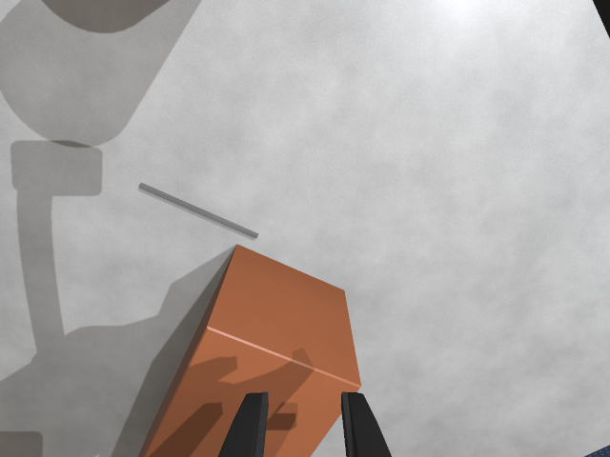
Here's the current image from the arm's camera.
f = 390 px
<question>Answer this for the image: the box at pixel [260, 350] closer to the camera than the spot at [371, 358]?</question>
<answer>yes</answer>
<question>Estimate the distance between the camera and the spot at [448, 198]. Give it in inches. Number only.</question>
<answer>9.9</answer>
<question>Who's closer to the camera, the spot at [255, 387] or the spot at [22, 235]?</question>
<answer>spot at [255, 387]</answer>
